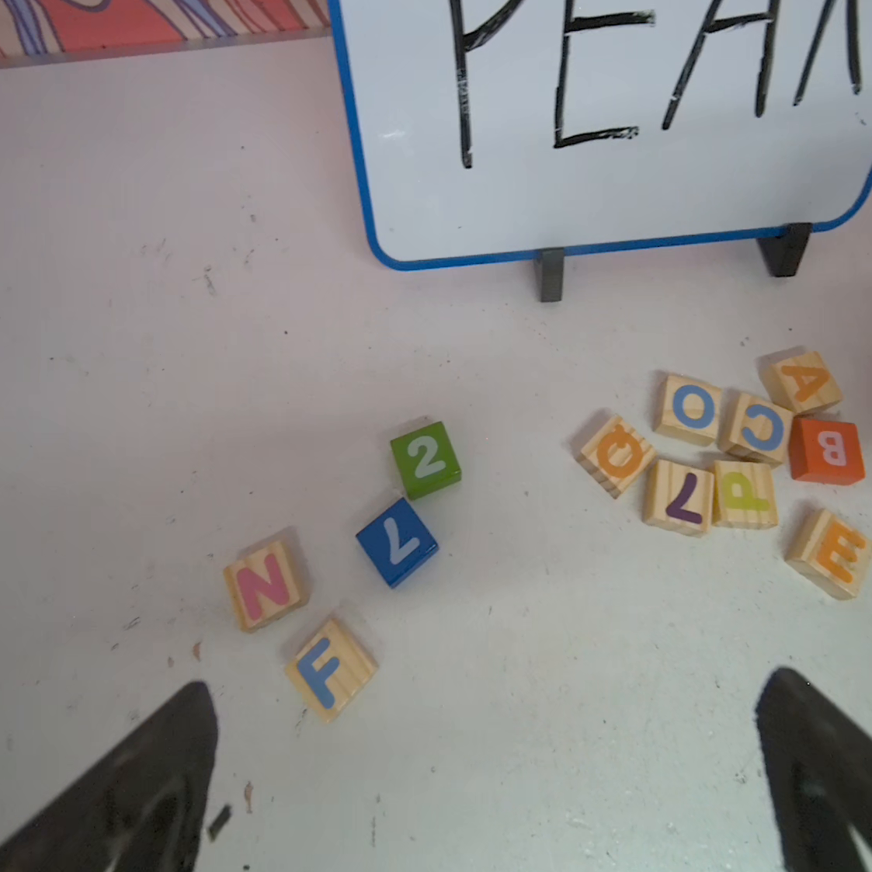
<question>Along the viewing direction, how far away is the block @ x=331, y=669?</question>
<answer>23.0 centimeters.</answer>
<question>check: width of the block @ x=331, y=669 < 1 centimeter?</question>
<answer>No.</answer>
